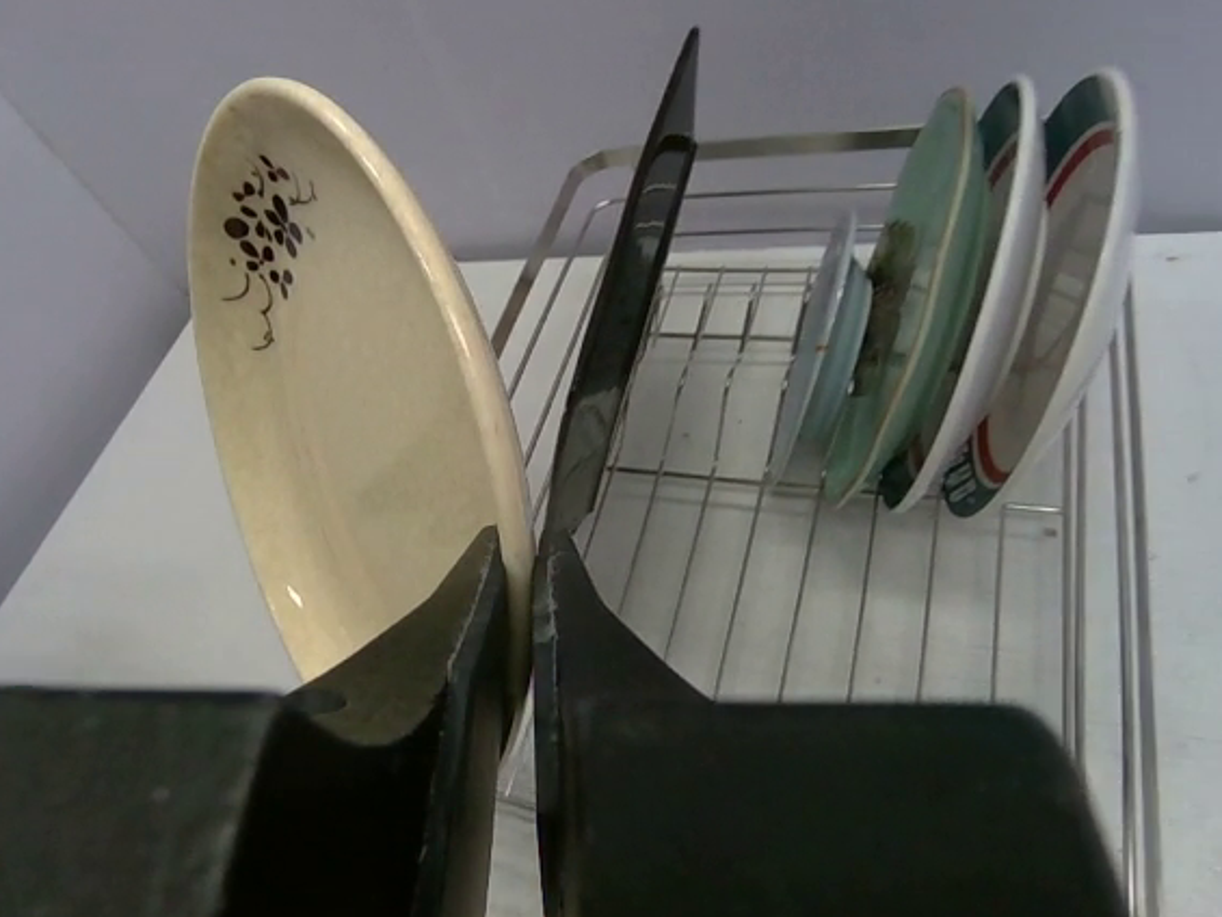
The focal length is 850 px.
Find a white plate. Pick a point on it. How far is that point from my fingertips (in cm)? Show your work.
Where the fingertips would meet: at (524, 550), depth ~ 14.9 cm
White plate: at (1091, 128), depth ~ 34.0 cm
Ahead = object depth - fingertip depth = 34.0 - 14.9 = 19.1 cm
Right of the fingertips ~ 22.1 cm
Down from the fingertips ~ -14.9 cm
Straight-line distance = sqrt(ahead**2 + right**2 + down**2) = sqrt(19.1**2 + 22.1**2 + (-14.9)**2) = 32.8 cm
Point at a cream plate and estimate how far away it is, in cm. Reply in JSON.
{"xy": [366, 433], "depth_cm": 20.1}
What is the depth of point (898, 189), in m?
0.46
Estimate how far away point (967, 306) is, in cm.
31.9
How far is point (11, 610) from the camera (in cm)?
63.9
